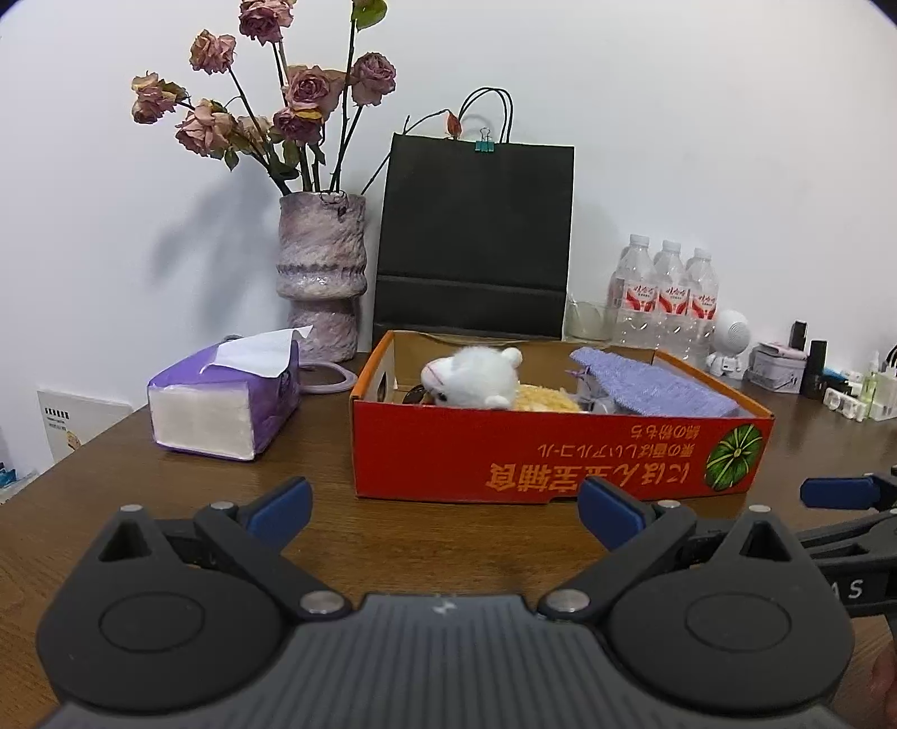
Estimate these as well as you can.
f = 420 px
What length does the white plush toy have, in inches? Number only.
Answer: 2.5
Let me know whether the white plush toy exceeds 3 in in width.
Answer: no
The white plush toy at <477, 375> from the purple tissue pack at <210, 411>, distance, in inches? Number only.
Answer: 8.1
